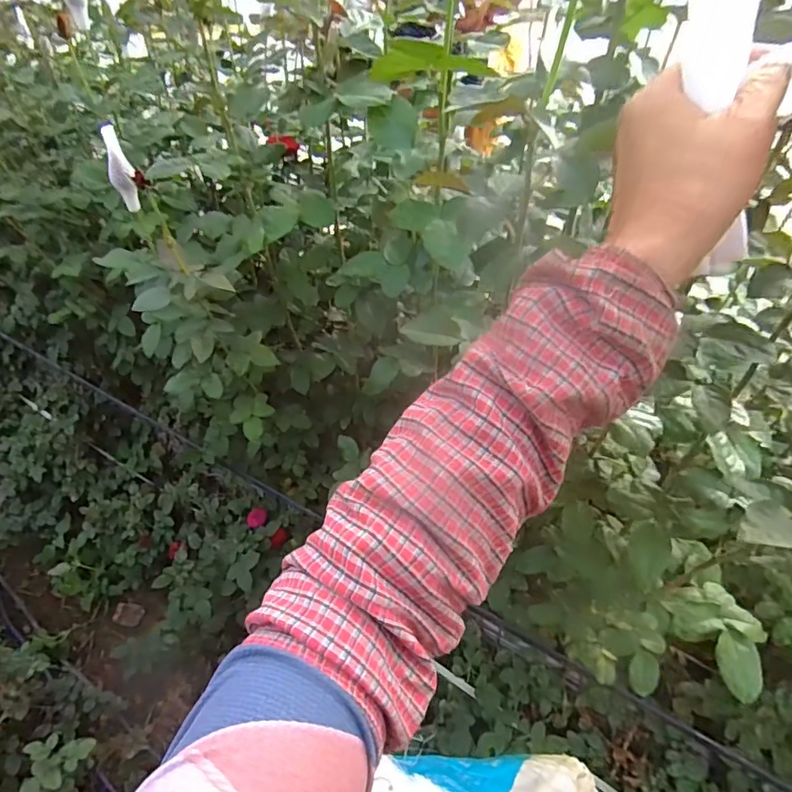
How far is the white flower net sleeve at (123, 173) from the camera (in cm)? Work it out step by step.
Opposite edges: (109, 123), (131, 212)
Actual size ~ 11.6 cm
Apparent size = sqrt((131 - 109)**2 + (212 - 123)**2) = 92 px
Focal length ~ 510 px
Distance = focal length * actual size / apparent size = 510 * 11.6 / 92 = 64.3 cm
